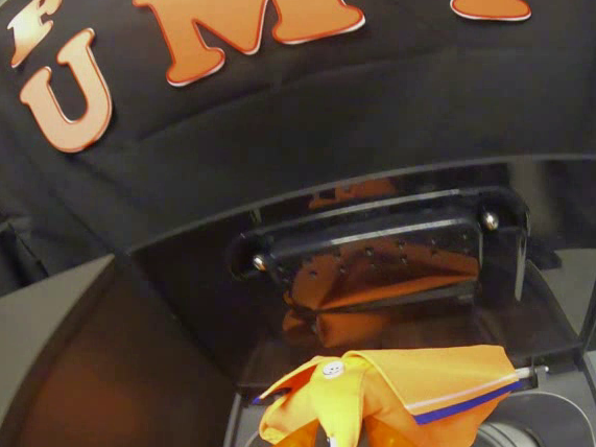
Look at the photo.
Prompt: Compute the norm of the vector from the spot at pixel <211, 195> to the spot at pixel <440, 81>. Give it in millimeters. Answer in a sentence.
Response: The distance is about 521 mm.

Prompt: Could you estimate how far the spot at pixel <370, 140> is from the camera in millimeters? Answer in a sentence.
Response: That's 601 mm.

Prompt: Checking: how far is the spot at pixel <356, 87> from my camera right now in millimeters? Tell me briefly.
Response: Roughly 550 mm.

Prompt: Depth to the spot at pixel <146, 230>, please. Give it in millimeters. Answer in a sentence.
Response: That's 781 mm.

